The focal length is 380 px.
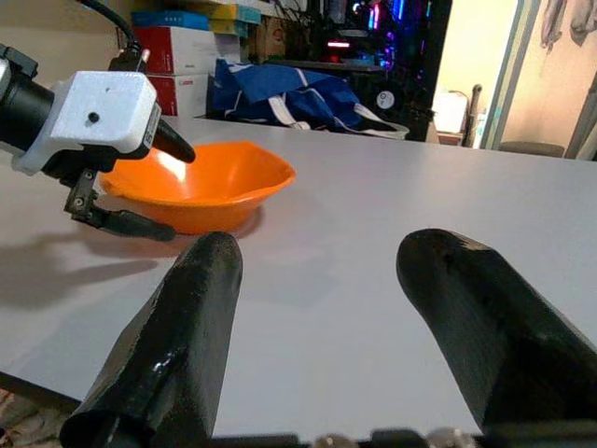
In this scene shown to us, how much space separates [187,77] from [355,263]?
2.562ft

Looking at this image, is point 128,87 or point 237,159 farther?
point 237,159

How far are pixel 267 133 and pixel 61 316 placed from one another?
58.4 centimetres

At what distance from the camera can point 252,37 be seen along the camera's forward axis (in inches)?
45.89

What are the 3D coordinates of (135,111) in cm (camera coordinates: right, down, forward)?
(-9.0, -6.0, 20.4)

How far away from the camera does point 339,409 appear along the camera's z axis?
0.187 meters

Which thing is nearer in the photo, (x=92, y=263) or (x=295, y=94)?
(x=92, y=263)

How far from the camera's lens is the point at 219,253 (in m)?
0.089

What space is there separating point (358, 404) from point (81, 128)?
0.205 meters

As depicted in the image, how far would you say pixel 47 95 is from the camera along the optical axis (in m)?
0.218

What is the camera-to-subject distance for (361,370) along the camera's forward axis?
21.1cm

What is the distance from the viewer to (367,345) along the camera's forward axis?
0.749ft

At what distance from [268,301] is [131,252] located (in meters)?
0.134

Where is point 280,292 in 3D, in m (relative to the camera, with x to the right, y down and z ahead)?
(-0.015, 0.051, 0.276)

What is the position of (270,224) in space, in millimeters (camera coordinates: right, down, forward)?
(-30, 3, 376)

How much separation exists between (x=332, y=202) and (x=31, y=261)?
29.0 centimetres

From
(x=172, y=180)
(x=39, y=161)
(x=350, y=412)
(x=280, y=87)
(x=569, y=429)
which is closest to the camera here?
(x=569, y=429)

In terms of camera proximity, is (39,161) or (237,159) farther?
(237,159)

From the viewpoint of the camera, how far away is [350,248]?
0.342 meters

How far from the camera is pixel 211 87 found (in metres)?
1.003

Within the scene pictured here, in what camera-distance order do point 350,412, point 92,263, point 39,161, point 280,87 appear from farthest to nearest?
1. point 280,87
2. point 92,263
3. point 39,161
4. point 350,412

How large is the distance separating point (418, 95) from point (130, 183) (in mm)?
931

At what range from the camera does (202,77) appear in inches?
38.01
